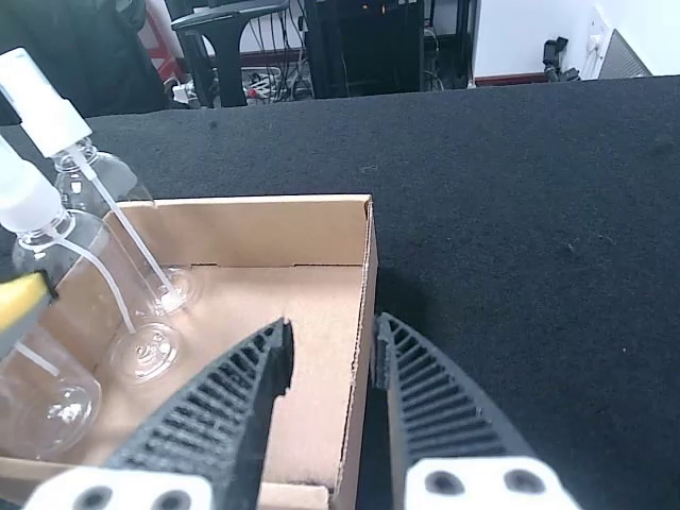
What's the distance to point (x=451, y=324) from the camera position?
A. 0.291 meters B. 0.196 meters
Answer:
A
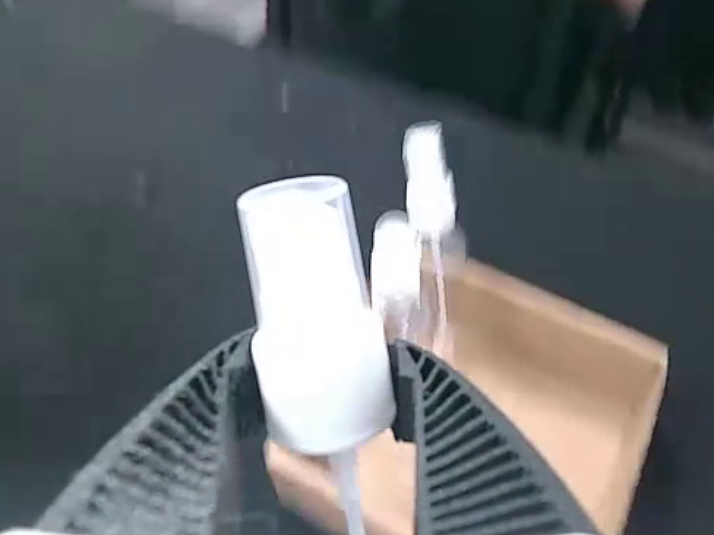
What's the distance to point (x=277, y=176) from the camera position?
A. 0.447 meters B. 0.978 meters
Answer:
A
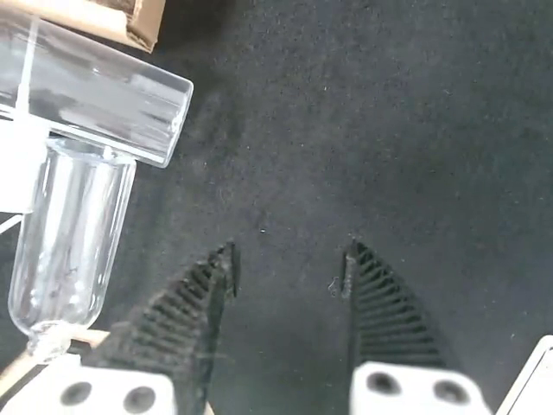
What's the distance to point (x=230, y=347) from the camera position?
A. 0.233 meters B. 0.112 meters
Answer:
A
